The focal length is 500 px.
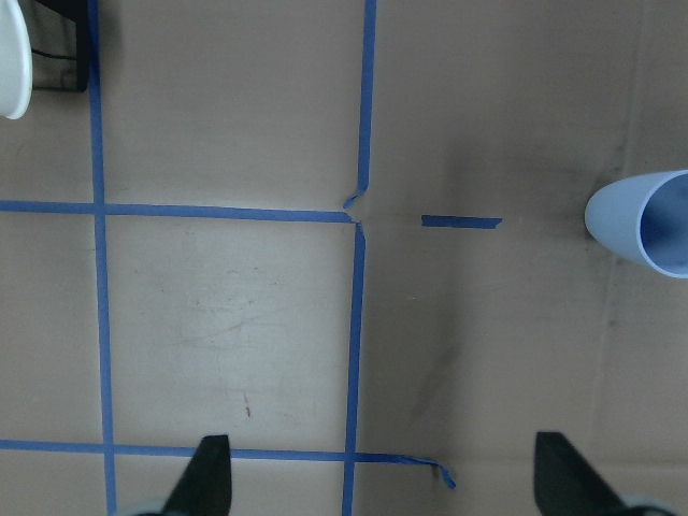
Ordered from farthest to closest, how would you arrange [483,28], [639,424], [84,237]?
[639,424] > [84,237] > [483,28]

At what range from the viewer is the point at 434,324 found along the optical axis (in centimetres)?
47.7

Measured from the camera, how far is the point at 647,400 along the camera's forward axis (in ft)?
1.610

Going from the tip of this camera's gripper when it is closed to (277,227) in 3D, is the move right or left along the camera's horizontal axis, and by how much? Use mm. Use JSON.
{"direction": "left", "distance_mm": 77}

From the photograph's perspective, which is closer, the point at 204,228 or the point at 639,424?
the point at 204,228

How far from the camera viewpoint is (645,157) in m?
0.451

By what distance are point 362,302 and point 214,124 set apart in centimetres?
21.2

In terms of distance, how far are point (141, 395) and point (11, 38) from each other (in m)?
0.324

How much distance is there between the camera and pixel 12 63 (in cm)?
33.3

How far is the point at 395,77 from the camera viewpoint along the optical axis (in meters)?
0.439

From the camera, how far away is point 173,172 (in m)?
0.452

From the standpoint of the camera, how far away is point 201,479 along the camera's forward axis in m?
0.118

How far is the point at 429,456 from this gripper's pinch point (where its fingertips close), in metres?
0.374

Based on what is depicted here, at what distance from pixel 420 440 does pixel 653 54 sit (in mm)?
416

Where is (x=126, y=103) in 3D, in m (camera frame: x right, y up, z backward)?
(-0.198, 0.137, -0.441)

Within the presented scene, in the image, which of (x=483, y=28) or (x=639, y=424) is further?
(x=639, y=424)

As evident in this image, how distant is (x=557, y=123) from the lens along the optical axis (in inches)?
17.55

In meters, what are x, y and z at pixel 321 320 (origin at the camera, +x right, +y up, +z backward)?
(-0.026, -0.061, -0.476)

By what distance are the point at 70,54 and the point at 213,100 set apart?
0.414 feet

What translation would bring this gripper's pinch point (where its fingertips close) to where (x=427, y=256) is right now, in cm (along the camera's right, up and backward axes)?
(6.2, 5.9, -30.5)

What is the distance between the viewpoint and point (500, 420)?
0.494 m

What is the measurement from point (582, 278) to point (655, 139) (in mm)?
141

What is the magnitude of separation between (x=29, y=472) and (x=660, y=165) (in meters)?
0.681

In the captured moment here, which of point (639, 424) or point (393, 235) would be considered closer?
point (393, 235)

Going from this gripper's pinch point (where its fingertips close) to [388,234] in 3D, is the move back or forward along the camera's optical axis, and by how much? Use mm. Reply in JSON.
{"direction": "forward", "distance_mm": 302}

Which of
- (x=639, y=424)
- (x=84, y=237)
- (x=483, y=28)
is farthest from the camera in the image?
(x=639, y=424)

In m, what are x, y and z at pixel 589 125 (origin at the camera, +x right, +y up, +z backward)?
(0.217, 0.119, -0.446)
